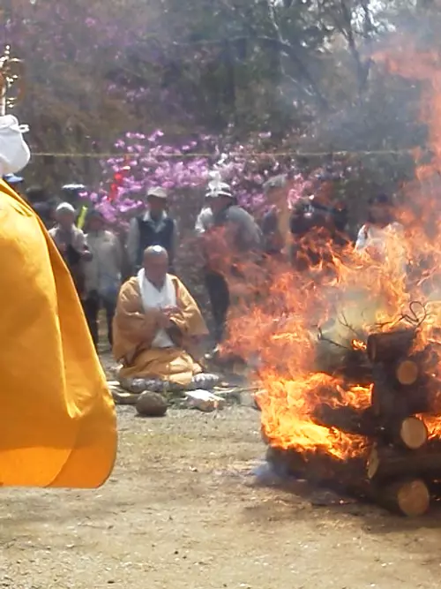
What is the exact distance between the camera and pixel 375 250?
5875 millimetres

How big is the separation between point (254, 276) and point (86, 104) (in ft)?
12.3

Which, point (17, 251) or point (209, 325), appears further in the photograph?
point (209, 325)

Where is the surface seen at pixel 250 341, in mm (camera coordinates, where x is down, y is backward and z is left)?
(352, -7598, -223)

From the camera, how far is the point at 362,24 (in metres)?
10.5

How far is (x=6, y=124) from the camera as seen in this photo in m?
2.02

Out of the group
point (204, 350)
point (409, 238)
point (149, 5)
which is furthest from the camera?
point (149, 5)

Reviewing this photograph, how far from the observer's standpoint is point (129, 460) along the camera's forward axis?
5.25 meters

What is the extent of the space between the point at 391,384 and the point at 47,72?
310 inches

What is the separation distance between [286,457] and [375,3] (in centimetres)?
664

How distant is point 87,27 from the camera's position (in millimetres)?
11117

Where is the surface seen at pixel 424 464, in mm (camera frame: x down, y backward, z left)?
(730, -4352, -881)

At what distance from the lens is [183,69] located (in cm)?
1140

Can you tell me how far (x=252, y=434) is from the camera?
583 cm

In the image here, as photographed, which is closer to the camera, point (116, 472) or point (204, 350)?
point (116, 472)

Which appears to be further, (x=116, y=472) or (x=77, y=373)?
(x=116, y=472)

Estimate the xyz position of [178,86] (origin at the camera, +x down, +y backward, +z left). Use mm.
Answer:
(-2348, -11430, 475)

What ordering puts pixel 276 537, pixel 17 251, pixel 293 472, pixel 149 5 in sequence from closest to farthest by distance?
1. pixel 17 251
2. pixel 276 537
3. pixel 293 472
4. pixel 149 5

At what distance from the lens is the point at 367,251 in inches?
226

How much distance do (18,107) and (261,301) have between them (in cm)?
414

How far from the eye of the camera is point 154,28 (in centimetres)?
1134

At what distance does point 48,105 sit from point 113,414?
32.3 ft

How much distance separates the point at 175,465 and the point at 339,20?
6.77 meters
